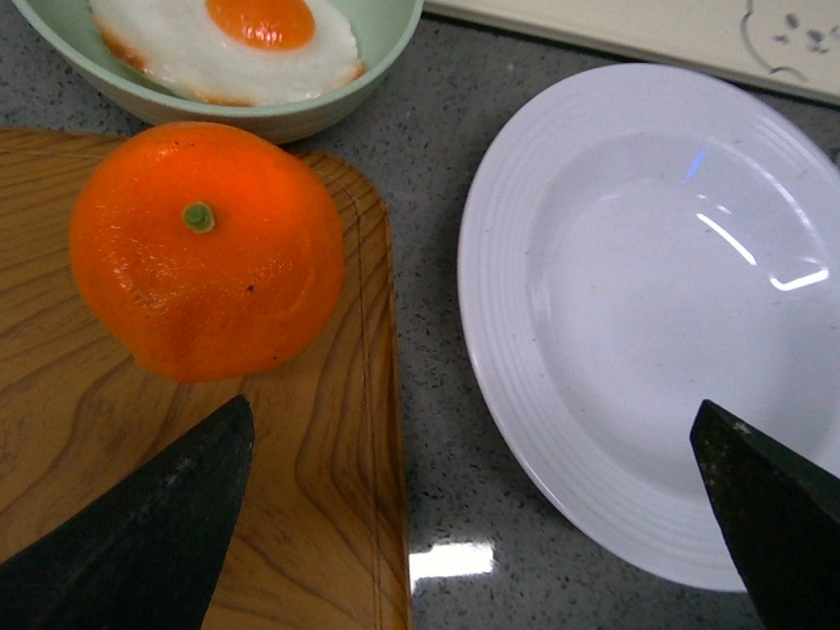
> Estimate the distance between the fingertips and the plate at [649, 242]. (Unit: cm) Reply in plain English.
Measured from the fingertips, the plate at [649, 242] is 18.7 cm away.
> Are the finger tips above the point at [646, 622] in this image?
Yes.
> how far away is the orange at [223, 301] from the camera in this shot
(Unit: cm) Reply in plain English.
The distance between the lens and the orange at [223, 301] is 13.2 cm.
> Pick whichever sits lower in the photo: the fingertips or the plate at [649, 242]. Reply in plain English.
The fingertips are lower in the photo.
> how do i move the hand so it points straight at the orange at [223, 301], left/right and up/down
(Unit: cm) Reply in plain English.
The alignment correction needed for the orange at [223, 301] in the end effector's frame is 6.0 cm to the left and 0.6 cm up.
